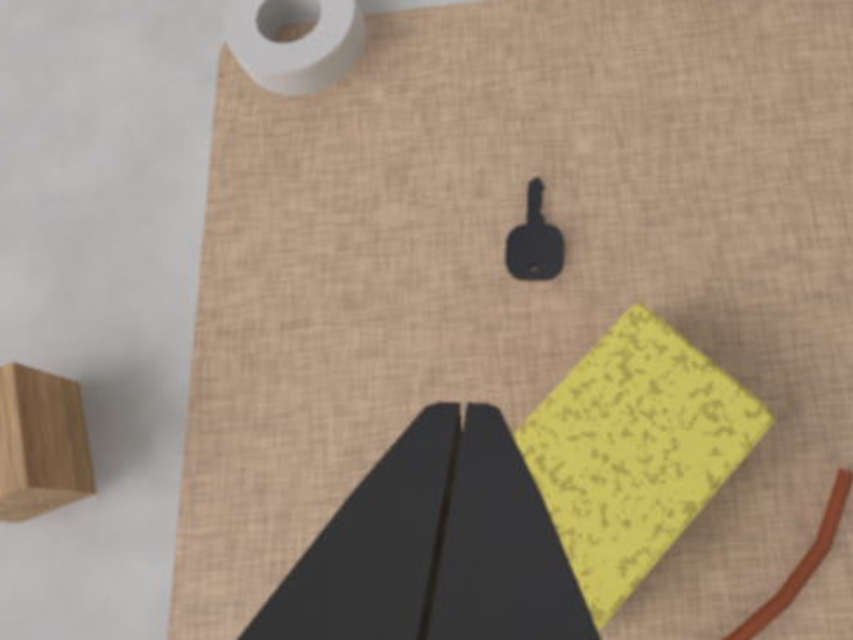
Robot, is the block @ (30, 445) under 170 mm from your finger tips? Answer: no
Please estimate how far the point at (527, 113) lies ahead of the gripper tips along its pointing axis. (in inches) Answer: It's 10.8 in.
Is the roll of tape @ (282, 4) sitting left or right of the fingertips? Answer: That's left.
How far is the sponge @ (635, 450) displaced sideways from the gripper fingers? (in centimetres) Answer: Close to 3.8 cm to the right.
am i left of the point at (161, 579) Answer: no
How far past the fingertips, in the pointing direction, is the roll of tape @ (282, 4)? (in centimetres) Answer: 31.9 cm from the fingertips.
